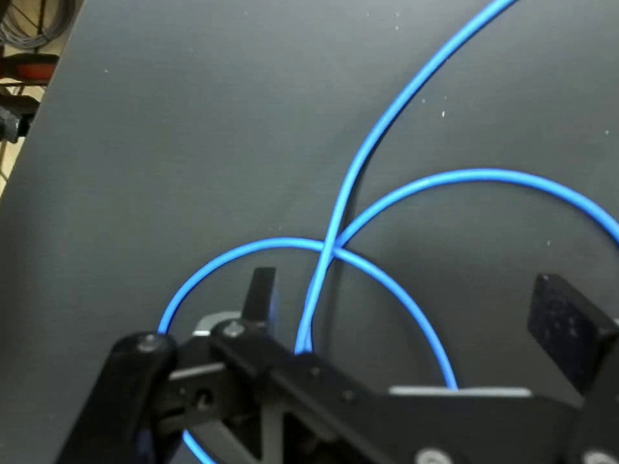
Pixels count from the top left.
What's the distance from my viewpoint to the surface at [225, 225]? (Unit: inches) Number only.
12.3

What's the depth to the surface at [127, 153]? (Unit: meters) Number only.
0.313

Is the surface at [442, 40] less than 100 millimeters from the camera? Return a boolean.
False

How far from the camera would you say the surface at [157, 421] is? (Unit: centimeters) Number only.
9.7

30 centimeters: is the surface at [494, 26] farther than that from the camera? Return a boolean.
False

